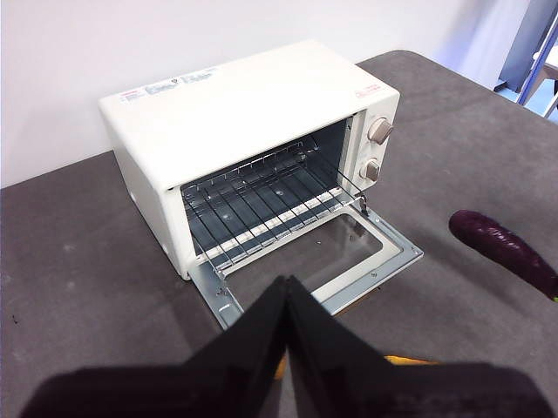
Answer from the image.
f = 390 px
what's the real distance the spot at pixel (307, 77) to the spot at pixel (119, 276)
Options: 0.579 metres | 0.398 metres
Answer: 0.398 metres
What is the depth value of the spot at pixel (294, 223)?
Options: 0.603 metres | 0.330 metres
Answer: 0.603 metres
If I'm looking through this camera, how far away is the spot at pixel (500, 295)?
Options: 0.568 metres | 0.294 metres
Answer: 0.568 metres
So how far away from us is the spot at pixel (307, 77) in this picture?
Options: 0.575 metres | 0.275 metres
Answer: 0.575 metres
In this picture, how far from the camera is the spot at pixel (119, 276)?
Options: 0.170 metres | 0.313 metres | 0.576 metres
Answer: 0.576 metres
